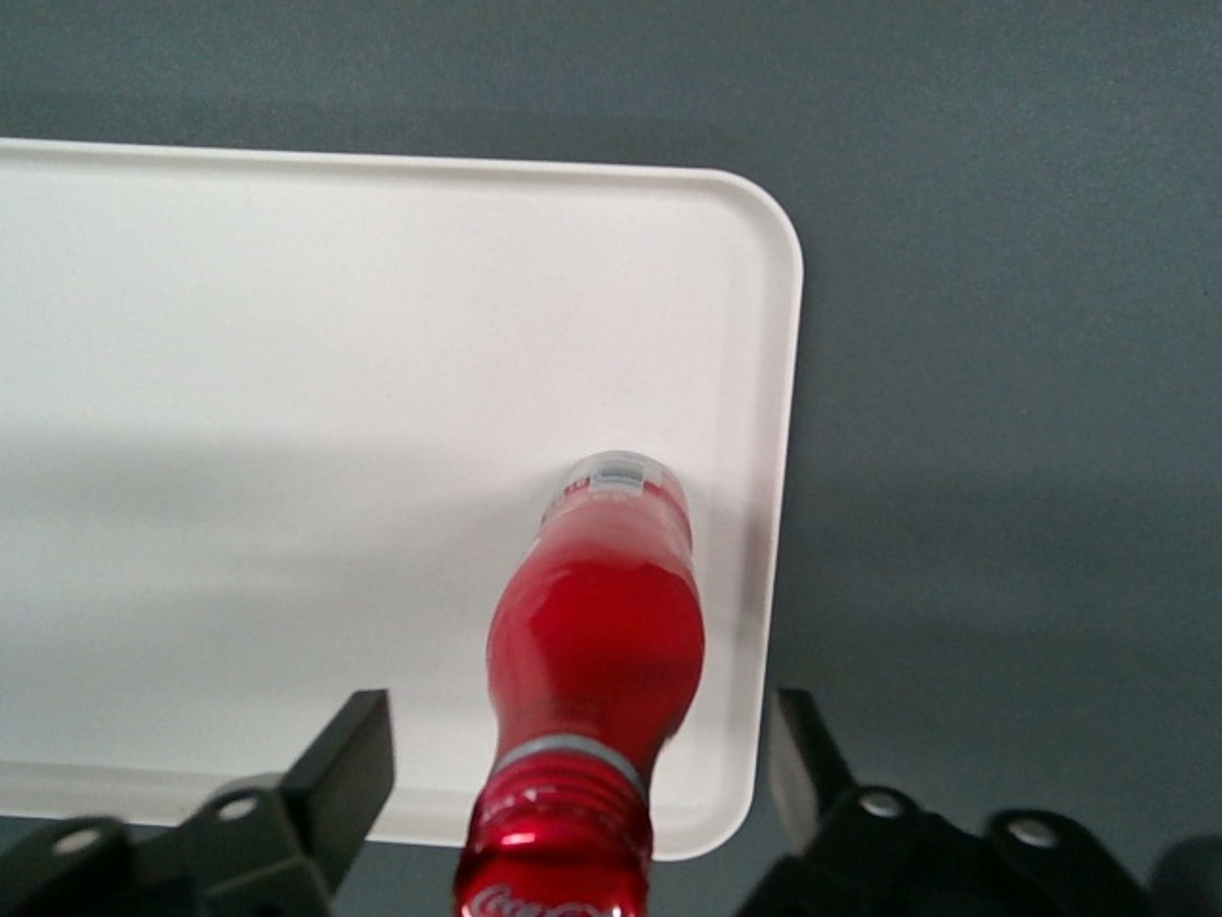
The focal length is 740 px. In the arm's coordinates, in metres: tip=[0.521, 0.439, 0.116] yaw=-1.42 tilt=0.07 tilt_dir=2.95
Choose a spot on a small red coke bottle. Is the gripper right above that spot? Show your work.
Small red coke bottle: at (594, 633)
Spot straight below the gripper: (604, 530)
Error right in the image ≈ 0.006 m
Error up in the image ≈ 0.024 m, ignoring height (the point only appears below the landing spot because of the viewpoint)
Image right, in the arm's axes = (cos(yaw), sin(yaw)) = (cos(-1.42), sin(-1.42)) = (0.150, -0.989)
Image up, in the arm's axes = (-sin(yaw), cos(yaw)) = (0.989, 0.150)
Move = error right × image right + error up × image up = 0.006 × (0.150, -0.989) + 0.024 × (0.989, 0.150) = (0.025, -0.002) m
Goal = tip + move = (0.521, 0.439) + (0.025, -0.002) = (0.546, 0.437) m
Distance to move = √(0.025² + (-0.002)²) = 0.025 m
Lined up (within 0.02 m)? 0.025 ≥ 0.02, so no
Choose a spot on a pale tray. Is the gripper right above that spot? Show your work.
Pale tray: at (285, 383)
Spot straight below the gripper: (604, 530)
Error right in the image ≈ -0.119 m
Error up in the image ≈ 0.060 m
Image right, in the arm's axes = (cos(yaw), sin(yaw)) = (cos(-1.42), sin(-1.42)) = (0.150, -0.989)
Image up, in the arm's axes = (-sin(yaw), cos(yaw)) = (0.989, 0.150)
Move = error right × image right + error up × image up = -0.119 × (0.150, -0.989) + 0.060 × (0.989, 0.150) = (0.041, 0.127) m
Goal = tip + move = (0.521, 0.439) + (0.041, 0.127) = (0.562, 0.566) m
Distance to move = √(0.041² + 0.127²) = 0.133 m
Lined up (within 0.02 m)? 0.133 ≥ 0.02, so no
